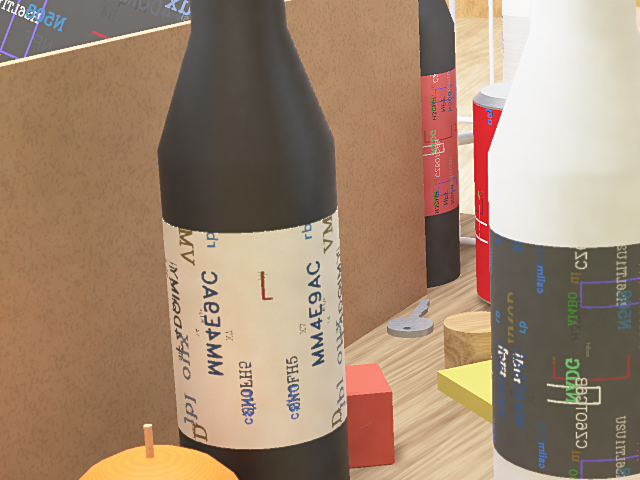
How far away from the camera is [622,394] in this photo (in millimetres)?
461

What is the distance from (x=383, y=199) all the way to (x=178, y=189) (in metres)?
0.264

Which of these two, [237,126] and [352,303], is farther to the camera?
[352,303]

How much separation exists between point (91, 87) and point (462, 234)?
1.376 feet

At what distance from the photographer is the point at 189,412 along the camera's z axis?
0.512 metres

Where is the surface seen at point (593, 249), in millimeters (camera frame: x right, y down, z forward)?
(82, 3, 448)

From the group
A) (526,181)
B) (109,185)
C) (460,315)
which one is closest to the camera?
(526,181)

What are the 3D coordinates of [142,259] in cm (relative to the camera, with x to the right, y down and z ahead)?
(-6.7, 0.7, 56.7)

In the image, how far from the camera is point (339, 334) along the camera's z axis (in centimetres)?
51.5

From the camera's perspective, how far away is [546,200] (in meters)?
0.449

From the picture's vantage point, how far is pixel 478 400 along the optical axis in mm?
627

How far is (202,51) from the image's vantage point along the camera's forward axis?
19.09 inches

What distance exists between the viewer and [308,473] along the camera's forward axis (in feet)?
1.675

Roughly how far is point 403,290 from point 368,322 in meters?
0.040

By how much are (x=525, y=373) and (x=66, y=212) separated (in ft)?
0.562

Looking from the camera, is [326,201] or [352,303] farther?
[352,303]

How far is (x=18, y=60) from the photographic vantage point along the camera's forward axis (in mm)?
501
